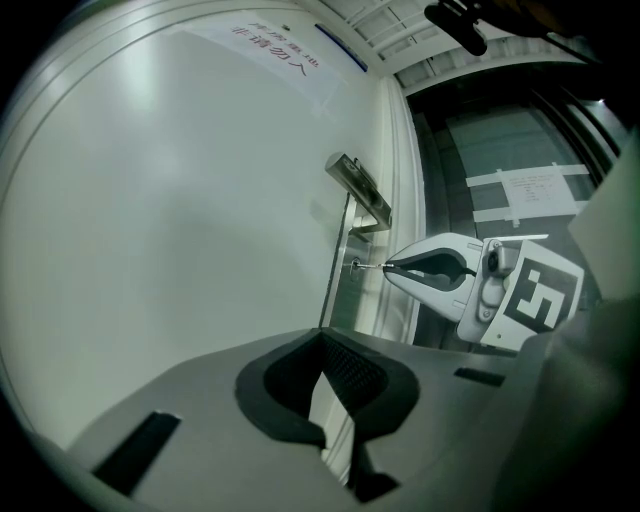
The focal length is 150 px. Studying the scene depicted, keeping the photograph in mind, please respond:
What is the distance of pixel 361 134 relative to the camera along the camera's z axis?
28.3 cm

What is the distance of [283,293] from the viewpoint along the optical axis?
16.2 centimetres

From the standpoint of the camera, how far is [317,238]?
19.5 centimetres

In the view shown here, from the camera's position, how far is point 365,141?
0.292 metres

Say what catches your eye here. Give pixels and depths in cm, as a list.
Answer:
- thin key (367, 266): 23.3 cm

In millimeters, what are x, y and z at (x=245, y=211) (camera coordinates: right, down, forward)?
(-75, -44, 137)

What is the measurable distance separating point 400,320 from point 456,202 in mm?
595

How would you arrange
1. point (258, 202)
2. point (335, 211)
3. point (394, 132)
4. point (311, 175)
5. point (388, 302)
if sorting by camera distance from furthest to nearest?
point (394, 132) → point (388, 302) → point (335, 211) → point (311, 175) → point (258, 202)

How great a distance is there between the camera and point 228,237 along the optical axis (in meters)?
0.127

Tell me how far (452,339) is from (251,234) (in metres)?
0.670

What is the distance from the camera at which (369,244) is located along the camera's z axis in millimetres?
250

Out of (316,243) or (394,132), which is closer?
(316,243)

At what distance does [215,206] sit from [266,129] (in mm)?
117

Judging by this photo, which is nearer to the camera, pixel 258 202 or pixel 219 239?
pixel 219 239

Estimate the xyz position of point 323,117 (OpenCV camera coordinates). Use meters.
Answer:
(0.004, -0.241, 0.209)

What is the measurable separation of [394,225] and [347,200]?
11.7 cm

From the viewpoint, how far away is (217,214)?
120 millimetres

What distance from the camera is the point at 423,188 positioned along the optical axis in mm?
509
